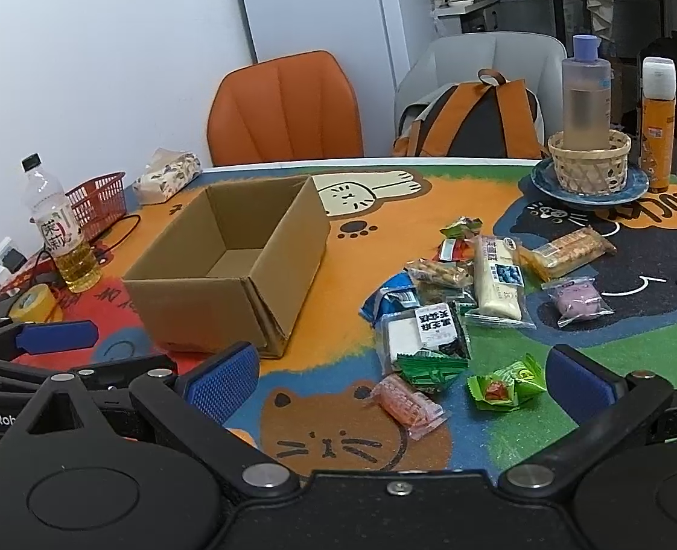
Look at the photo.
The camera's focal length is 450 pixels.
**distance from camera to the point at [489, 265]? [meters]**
Somewhere near 0.422 meters.

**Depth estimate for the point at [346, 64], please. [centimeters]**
I'd say 130.7 centimeters.

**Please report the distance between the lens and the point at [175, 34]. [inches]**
Somewhere near 44.4 inches.

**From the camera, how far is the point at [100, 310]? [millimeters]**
That's 584 millimeters.

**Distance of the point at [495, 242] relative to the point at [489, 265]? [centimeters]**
I'd say 4.7 centimeters.

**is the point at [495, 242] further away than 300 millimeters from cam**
yes

